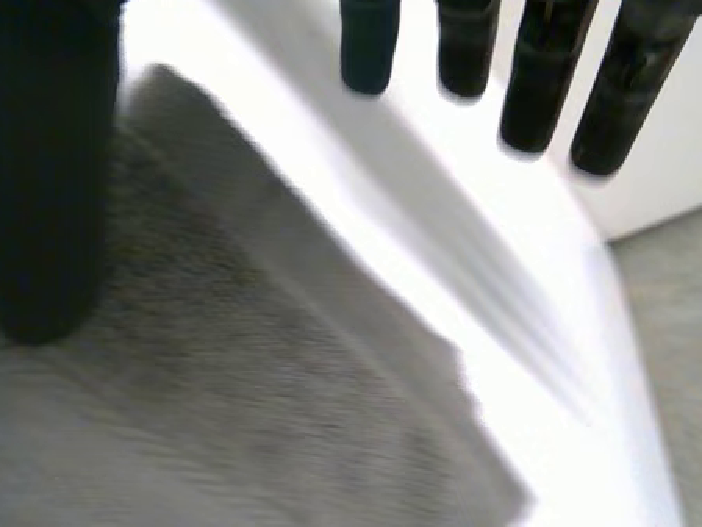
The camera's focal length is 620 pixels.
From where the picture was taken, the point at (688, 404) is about 67.2 centimeters away.
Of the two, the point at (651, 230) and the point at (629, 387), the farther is the point at (651, 230).
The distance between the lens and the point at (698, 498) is 61.3 centimeters.
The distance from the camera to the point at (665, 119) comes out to 70.0 centimeters.
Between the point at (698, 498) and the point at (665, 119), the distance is 41.1 centimeters.
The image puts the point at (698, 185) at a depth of 76.9 centimeters.
